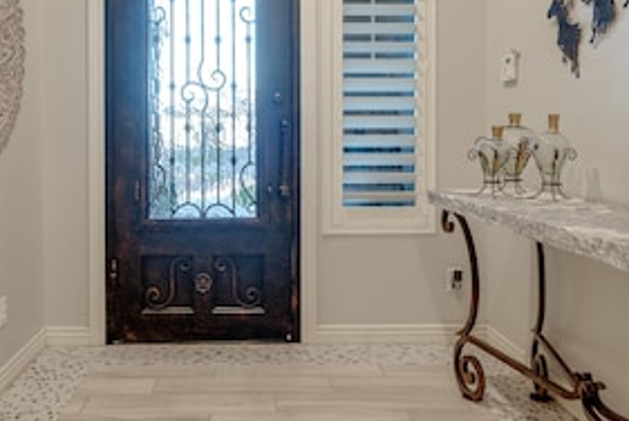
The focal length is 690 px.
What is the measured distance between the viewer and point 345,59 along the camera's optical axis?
350cm

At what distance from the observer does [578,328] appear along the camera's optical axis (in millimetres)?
2746

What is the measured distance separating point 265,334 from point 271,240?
0.49 meters

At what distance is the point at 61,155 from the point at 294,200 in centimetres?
122

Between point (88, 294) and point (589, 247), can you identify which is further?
point (88, 294)

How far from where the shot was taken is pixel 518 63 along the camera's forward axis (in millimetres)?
3263

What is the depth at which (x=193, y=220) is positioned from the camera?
3.51m

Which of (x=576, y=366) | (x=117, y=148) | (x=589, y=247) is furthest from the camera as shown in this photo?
(x=117, y=148)

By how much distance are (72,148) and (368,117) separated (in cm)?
153

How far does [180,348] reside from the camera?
11.5 feet

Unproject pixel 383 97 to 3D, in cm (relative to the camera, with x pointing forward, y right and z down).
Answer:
(355, 35, -59)

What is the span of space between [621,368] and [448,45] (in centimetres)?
180

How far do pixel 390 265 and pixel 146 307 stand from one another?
1.29 meters

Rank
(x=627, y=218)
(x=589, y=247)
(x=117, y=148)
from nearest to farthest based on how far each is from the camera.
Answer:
(x=589, y=247)
(x=627, y=218)
(x=117, y=148)

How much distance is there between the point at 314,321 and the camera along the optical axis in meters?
3.61

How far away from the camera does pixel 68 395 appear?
9.25 ft

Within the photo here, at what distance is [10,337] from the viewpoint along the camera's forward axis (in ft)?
9.65

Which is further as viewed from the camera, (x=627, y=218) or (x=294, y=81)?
(x=294, y=81)

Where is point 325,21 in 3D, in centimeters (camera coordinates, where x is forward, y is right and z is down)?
(346, 5, -97)

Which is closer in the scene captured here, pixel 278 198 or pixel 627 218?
pixel 627 218

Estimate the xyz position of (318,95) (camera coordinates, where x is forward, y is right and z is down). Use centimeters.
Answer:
(349, 1, -59)

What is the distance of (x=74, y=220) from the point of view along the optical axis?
3.43 meters

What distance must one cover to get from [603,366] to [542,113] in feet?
3.48
